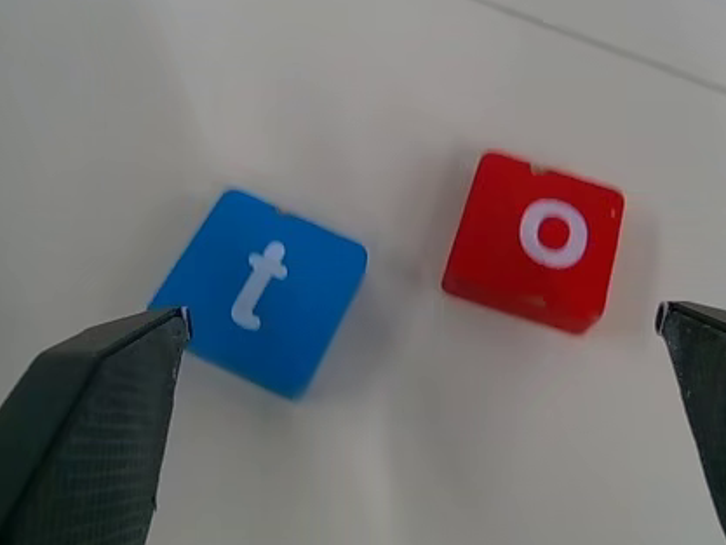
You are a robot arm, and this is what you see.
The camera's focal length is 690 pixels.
**Is the spot at 495,237 nearer the camera than the spot at 397,18 is? Return a boolean.**
true

**Quick one: depth of the spot at 194,256 (cm)?**
In this image, the depth of the spot at 194,256 is roughly 15.3 cm.

**What is the depth value of the spot at 159,216 (cm)?**
The spot at 159,216 has a depth from the camera of 17.1 cm.

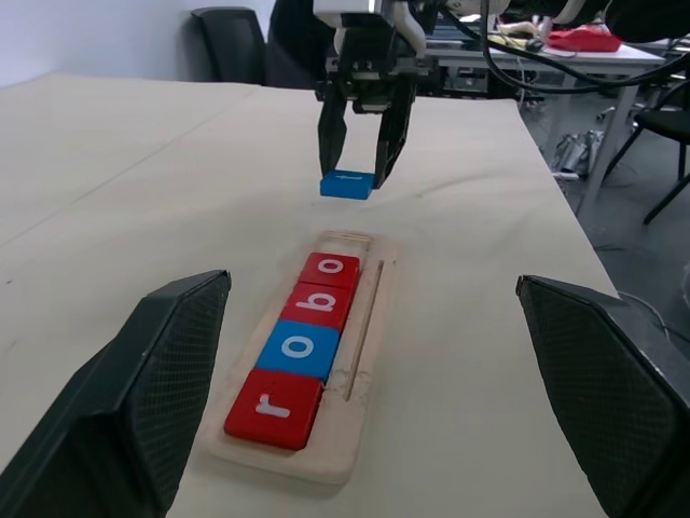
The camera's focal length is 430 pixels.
**Is the spot at 180,387 nearer the camera than the spot at 309,461 is? Return a boolean.**
true

**Quick one: depth of the spot at 300,288 (cm)?**
In this image, the depth of the spot at 300,288 is roughly 23.3 cm.

**What is the depth value of the spot at 566,299 (cm)?**
The spot at 566,299 has a depth from the camera of 8.1 cm.

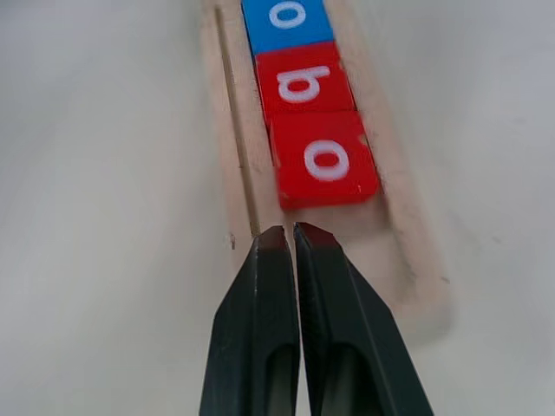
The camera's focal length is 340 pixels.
**Quick one: depth of the spot at 361,73 (cm)?**
In this image, the depth of the spot at 361,73 is roughly 12.7 cm.

**What is the depth value of the spot at 260,223 (cm)?**
The spot at 260,223 has a depth from the camera of 11.2 cm.

